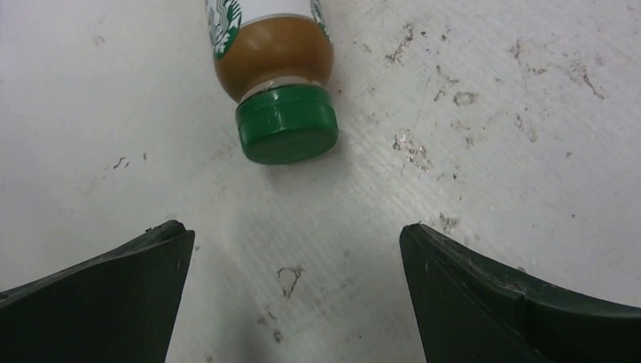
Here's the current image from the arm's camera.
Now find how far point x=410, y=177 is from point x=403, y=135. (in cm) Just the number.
2.0
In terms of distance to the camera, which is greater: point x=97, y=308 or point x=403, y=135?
point x=403, y=135
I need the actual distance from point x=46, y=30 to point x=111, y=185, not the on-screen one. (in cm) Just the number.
12.4
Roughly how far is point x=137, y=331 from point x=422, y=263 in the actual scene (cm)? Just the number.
8.8
